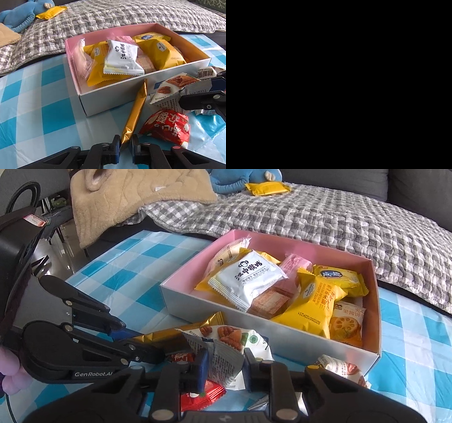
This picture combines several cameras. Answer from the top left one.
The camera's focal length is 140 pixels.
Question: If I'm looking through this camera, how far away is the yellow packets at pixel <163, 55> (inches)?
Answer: It's 8.9 in away.

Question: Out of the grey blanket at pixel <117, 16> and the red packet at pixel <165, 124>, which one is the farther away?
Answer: Probably the grey blanket.

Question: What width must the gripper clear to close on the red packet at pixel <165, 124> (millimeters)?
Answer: Looks like 38 mm.

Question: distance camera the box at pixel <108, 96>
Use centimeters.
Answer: Roughly 18.2 cm.

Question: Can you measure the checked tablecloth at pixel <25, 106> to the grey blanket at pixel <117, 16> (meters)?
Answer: approx 0.331 m

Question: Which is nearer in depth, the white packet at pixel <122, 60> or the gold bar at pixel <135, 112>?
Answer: I'd say the gold bar.

